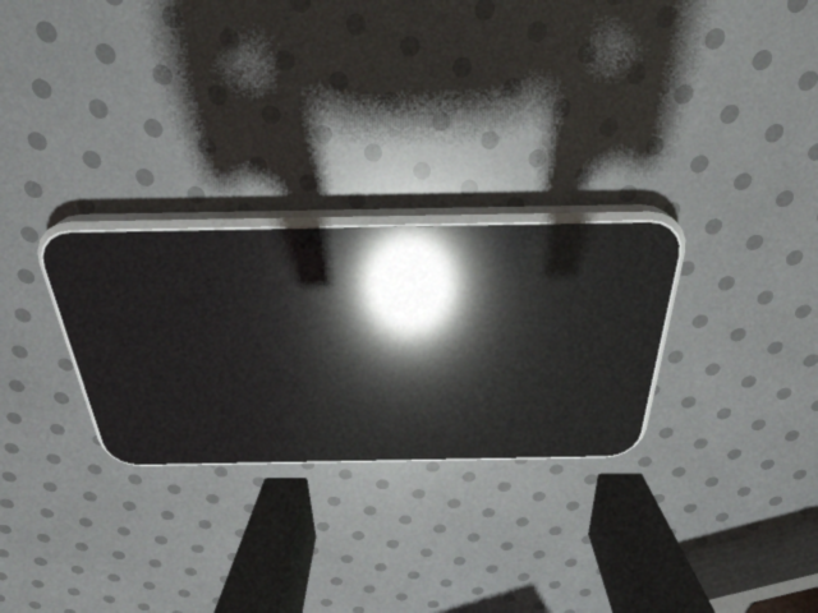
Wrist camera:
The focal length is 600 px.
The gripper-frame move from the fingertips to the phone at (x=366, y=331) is 1.9 cm to the left, 0.4 cm up and 5.2 cm forward.
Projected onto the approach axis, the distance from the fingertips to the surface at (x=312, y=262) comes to 5.2 cm.
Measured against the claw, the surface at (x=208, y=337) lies left.
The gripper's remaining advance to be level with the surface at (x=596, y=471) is 6.1 cm.
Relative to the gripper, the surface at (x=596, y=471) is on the right.
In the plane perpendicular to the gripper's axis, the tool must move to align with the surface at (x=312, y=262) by 3.0 cm to the left and 2.2 cm up.
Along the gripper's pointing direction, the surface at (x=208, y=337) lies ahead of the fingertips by 5.1 cm.
